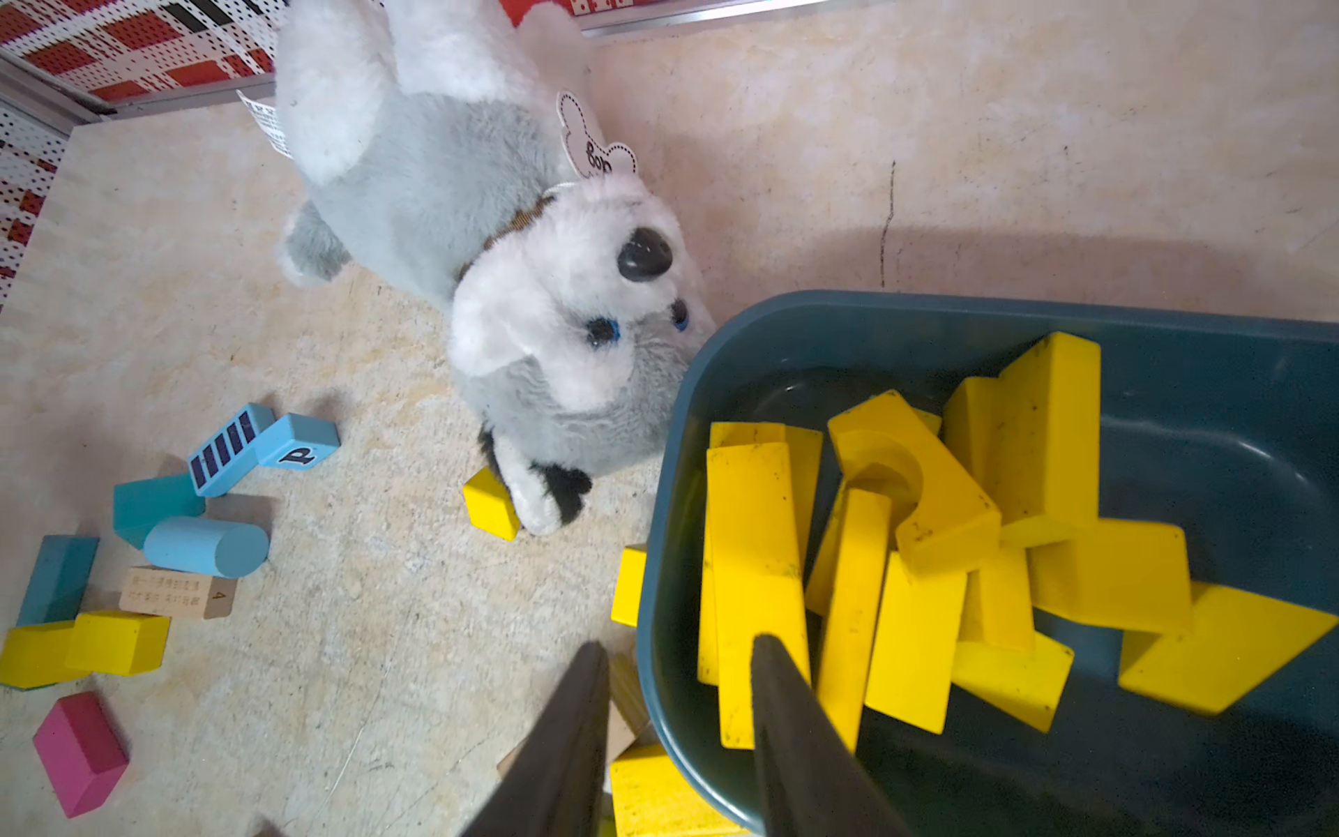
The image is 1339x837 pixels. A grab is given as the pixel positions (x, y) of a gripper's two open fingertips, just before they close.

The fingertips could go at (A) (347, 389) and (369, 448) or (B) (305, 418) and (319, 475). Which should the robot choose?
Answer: B

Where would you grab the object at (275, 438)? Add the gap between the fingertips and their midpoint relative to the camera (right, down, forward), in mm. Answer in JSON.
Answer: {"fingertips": [[309, 413], [317, 477]], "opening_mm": 41, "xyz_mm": [-226, 19, 292]}

